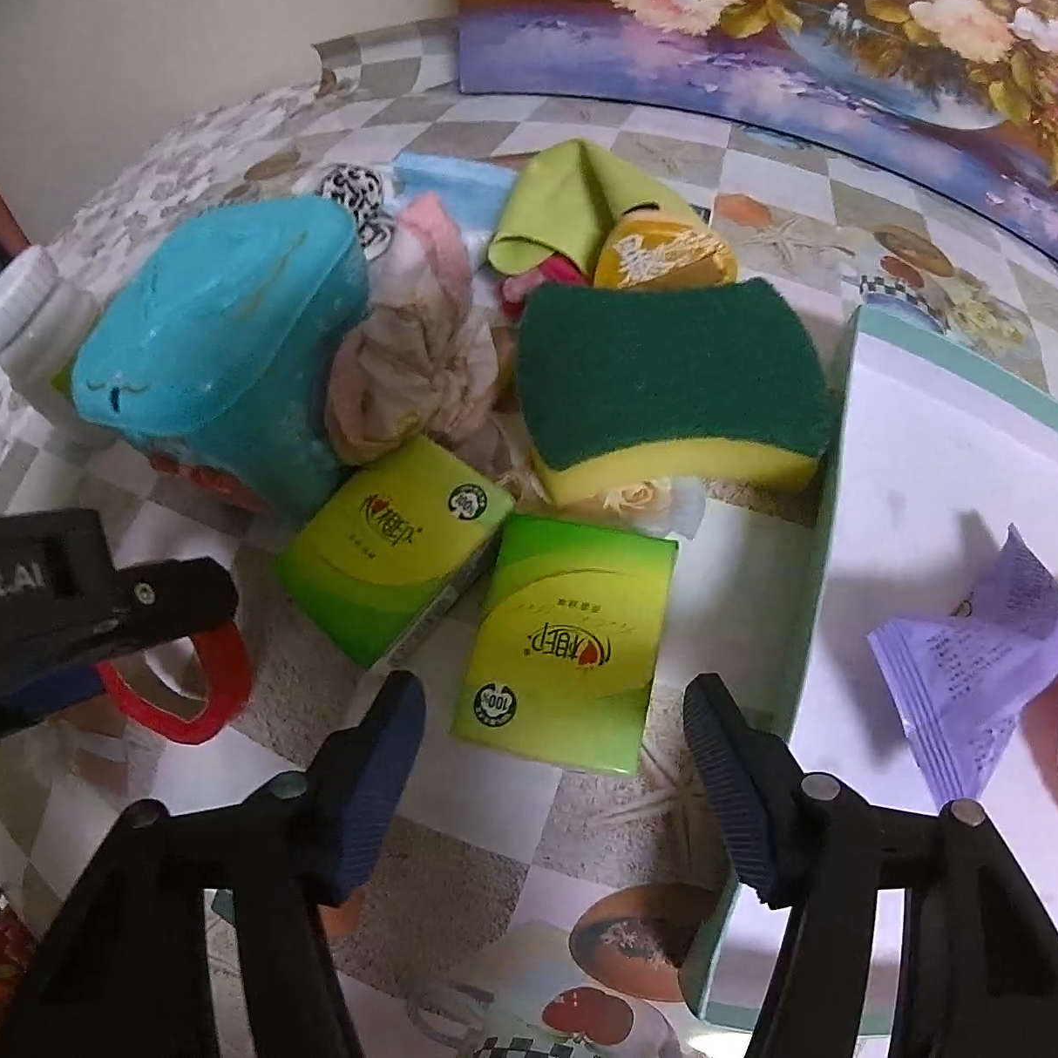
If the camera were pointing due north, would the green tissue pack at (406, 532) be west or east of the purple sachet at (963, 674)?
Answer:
West
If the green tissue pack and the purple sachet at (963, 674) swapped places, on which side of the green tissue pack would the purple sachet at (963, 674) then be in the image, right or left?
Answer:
Left
